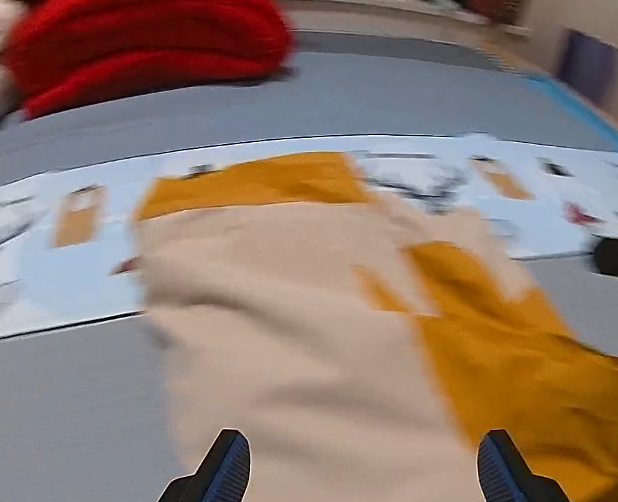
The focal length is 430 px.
1. Distance of pixel column 157, row 399 from the lens (inches)? Round it. Answer in a sentence.
It's roughly 12 inches from the lens.
2. What's the distance to pixel column 611, row 297 from the camera position (inches)? Round it. Answer in a sentence.
It's about 17 inches away.
3. Identify the one closer to the camera: pixel column 149, row 208 or pixel column 501, row 239. Answer in a sentence.
It looks like pixel column 149, row 208 is nearer.
4. Which is closest to the camera between pixel column 388, row 298 and pixel column 222, row 450? Answer in a sentence.
It's pixel column 222, row 450.
